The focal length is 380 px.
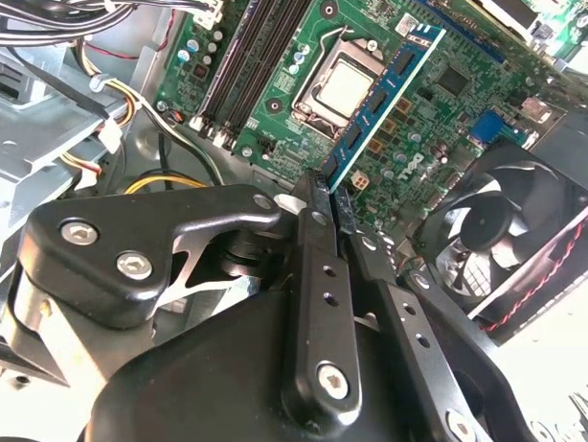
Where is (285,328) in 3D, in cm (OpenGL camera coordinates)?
(-0.2, -2.3, -8.2)

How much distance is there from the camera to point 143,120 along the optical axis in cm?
30.0

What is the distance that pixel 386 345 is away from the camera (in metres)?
0.087

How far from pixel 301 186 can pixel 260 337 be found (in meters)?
0.089

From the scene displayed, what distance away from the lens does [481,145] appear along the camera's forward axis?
300 millimetres

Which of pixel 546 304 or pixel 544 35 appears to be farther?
pixel 544 35

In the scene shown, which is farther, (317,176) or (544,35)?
(544,35)

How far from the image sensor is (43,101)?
21.6 cm

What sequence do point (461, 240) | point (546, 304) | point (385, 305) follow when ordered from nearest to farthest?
point (385, 305), point (546, 304), point (461, 240)

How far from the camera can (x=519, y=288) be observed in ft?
0.631

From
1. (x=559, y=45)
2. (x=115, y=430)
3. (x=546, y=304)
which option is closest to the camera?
(x=115, y=430)

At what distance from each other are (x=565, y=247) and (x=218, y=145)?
8.76 inches

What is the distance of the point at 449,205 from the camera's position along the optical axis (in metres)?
0.270

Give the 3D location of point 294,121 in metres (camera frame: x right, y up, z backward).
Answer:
(0.000, 0.077, -0.293)

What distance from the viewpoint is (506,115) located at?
28.4 centimetres

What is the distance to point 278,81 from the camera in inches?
10.89

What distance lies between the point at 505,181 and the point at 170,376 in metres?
0.232

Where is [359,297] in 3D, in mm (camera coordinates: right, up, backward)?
(18, -22, -107)

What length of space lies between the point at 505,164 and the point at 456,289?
8.5 centimetres

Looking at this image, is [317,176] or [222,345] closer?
[222,345]

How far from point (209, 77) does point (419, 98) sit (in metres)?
0.157

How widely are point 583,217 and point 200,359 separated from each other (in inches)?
7.37

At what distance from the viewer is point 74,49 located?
0.777ft
